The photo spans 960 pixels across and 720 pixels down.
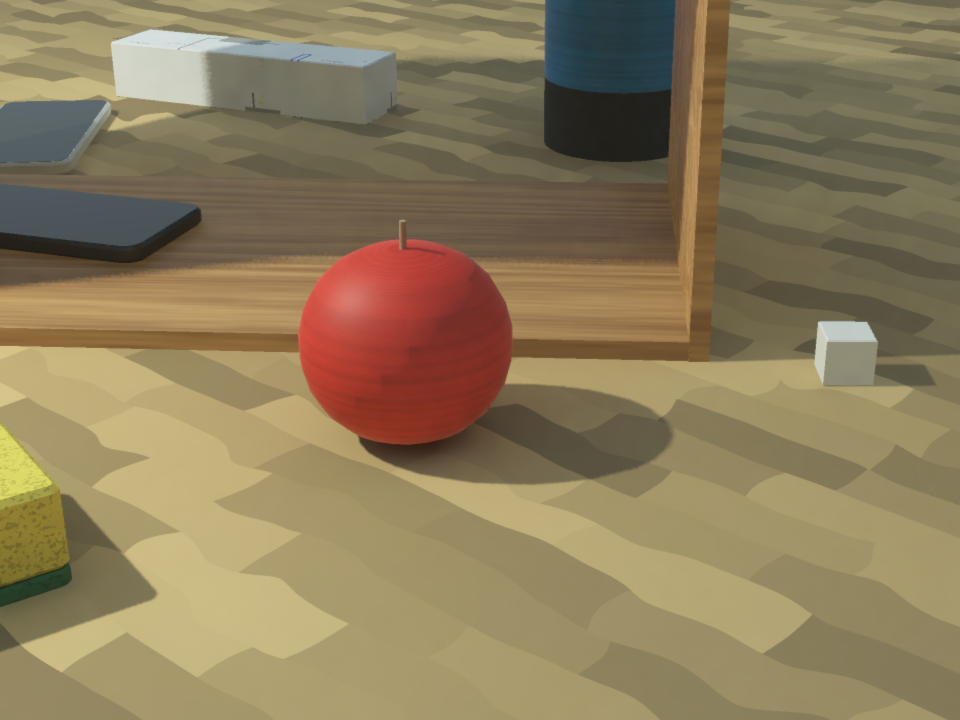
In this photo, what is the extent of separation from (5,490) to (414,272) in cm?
15.1

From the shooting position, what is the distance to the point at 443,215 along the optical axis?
74.4 centimetres

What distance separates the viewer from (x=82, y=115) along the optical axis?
3.041 feet

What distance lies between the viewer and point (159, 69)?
0.979 metres

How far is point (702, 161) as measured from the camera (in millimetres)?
565

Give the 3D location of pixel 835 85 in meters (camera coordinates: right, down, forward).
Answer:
(0.242, -0.187, 1.016)

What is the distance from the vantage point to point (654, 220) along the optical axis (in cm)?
73.4

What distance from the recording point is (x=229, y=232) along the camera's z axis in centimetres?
72.3

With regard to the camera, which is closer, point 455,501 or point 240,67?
point 455,501

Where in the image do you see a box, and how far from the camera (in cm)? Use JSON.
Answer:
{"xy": [257, 75], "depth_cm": 95.0}

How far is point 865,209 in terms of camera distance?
773 mm

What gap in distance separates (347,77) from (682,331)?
1.288 feet

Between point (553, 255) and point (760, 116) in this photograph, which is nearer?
point (553, 255)

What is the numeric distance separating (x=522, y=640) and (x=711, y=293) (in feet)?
0.688

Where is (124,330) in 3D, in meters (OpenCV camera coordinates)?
(-0.146, -0.012, 0.612)

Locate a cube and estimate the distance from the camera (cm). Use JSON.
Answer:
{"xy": [845, 353], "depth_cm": 57.1}

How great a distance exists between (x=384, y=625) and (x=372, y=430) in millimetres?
97

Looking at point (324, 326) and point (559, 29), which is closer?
point (324, 326)

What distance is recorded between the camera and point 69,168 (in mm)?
842
